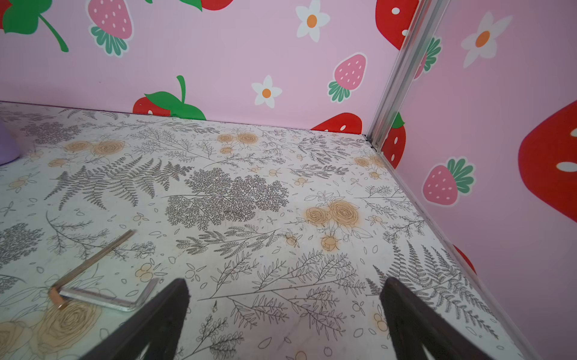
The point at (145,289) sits 17.5 centimeters from the camera.
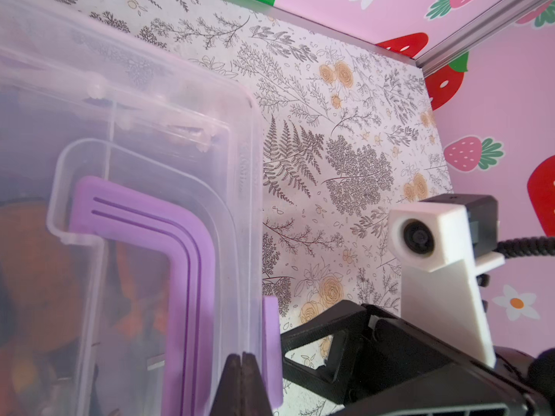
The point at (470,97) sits 58.8 centimeters from the camera.
